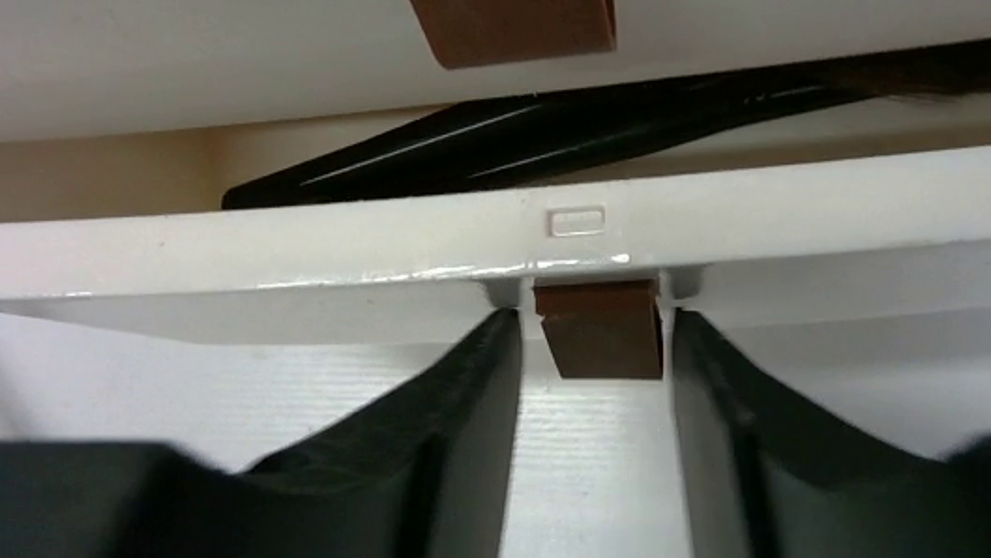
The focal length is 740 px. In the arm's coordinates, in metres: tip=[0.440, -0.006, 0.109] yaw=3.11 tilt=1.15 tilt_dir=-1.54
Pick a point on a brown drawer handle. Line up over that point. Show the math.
Brown drawer handle: pixel (600, 332)
Going straight down, the gripper lands at: (593, 325)
Gap right in the image ≈ 0.004 m
Gap up in the image ≈ -0.004 m
Image right, in the arm's axes = (cos(yaw), sin(yaw)) = (cos(3.11), sin(3.11)) = (-1.000, 0.032)
Image up, in the arm's axes = (-sin(yaw), cos(yaw)) = (-0.032, -1.000)
Move = gap right × image right + gap up × image up = 0.004 × (-1.000, 0.032) + (-0.004) × (-0.032, -1.000) = (-0.004, 0.004) m
New position = tip + move = (0.440, -0.006) + (-0.004, 0.004) = (0.436, -0.002) m
Distance to move = √((-0.004)² + 0.004²) = 0.006 m
Lined up already (within 0.02 m)? 0.006 < 0.02, so yes
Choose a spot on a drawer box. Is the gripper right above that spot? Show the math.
Drawer box: pixel (843, 225)
Going straight down, the gripper lands at: (593, 325)
Gap right in the image ≈ 0.043 m
Gap up in the image ≈ 0.006 m
Image right, in the arm's axes = (cos(yaw), sin(yaw)) = (cos(3.11), sin(3.11)) = (-1.000, 0.032)
Image up, in the arm's axes = (-sin(yaw), cos(yaw)) = (-0.032, -1.000)
Move = gap right × image right + gap up × image up = 0.043 × (-1.000, 0.032) + 0.006 × (-0.032, -1.000) = (-0.043, -0.005) m
New position = tip + move = (0.440, -0.006) + (-0.043, -0.005) = (0.397, -0.011) m
Distance to move = √((-0.043)² + (-0.005)²) = 0.043 m
Lined up (within 0.02 m)? 0.043 ≥ 0.02, so no
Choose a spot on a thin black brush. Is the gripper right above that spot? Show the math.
Thin black brush: pixel (619, 122)
Going straight down, the gripper lands at: (593, 325)
Gap right in the image ≈ 0.004 m
Gap up in the image ≈ 0.049 m
Image right, in the arm's axes = (cos(yaw), sin(yaw)) = (cos(3.11), sin(3.11)) = (-1.000, 0.032)
Image up, in the arm's axes = (-sin(yaw), cos(yaw)) = (-0.032, -1.000)
Move = gap right × image right + gap up × image up = 0.004 × (-1.000, 0.032) + 0.049 × (-0.032, -1.000) = (-0.006, -0.049) m
New position = tip + move = (0.440, -0.006) + (-0.006, -0.049) = (0.434, -0.055) m
Distance to move = √((-0.006)² + (-0.049)²) = 0.049 m
Lined up (within 0.02 m)? 0.049 ≥ 0.02, so no
